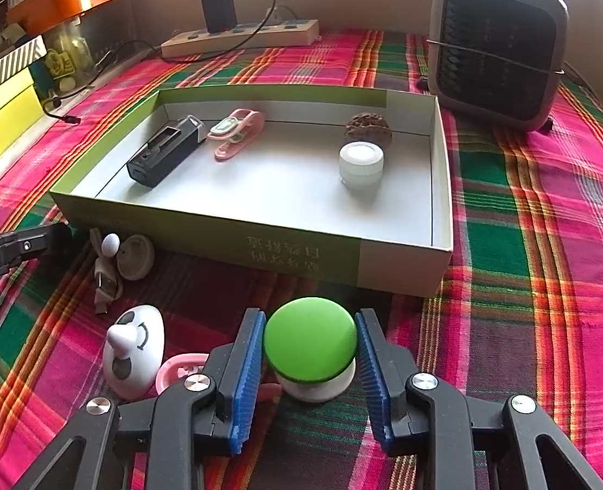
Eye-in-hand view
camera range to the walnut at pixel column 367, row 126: 0.204 metres
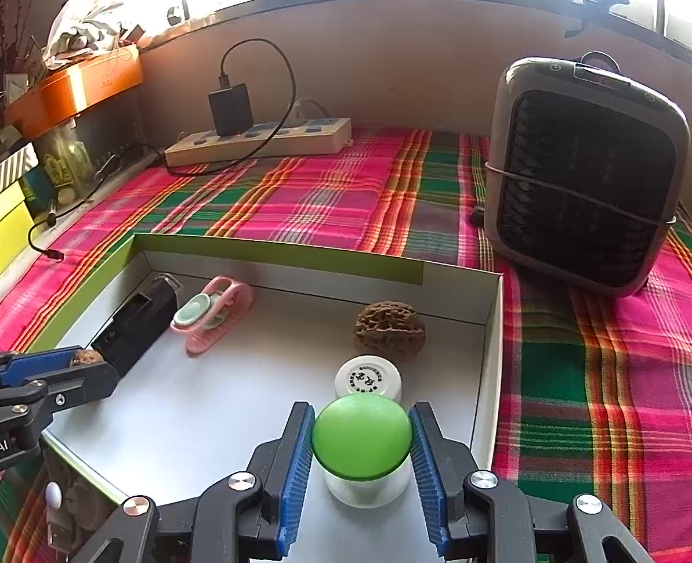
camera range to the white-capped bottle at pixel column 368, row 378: 0.137 metres
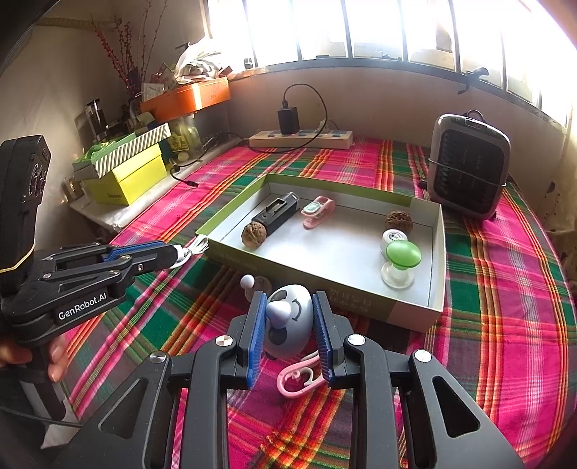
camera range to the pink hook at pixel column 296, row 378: 0.129 metres
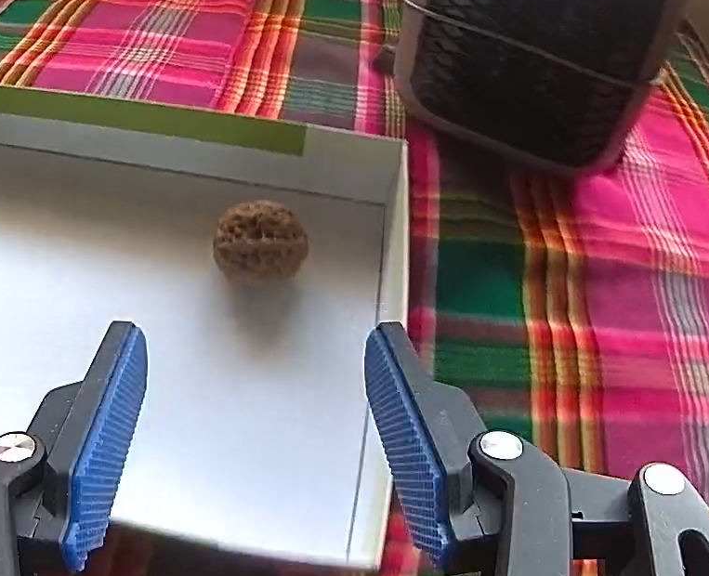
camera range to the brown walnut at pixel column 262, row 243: 0.183 metres
